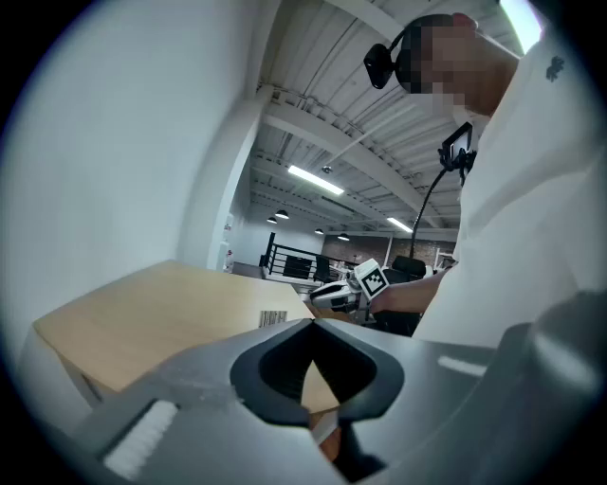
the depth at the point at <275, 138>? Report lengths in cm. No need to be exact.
approximately 248 cm
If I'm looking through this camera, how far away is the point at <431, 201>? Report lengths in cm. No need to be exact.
approximately 296 cm
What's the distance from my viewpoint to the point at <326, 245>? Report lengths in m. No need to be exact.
approximately 4.83 m
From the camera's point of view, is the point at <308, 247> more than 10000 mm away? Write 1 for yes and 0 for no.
0
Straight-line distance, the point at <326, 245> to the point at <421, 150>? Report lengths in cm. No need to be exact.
approximately 370 cm
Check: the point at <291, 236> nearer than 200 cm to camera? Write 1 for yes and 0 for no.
0
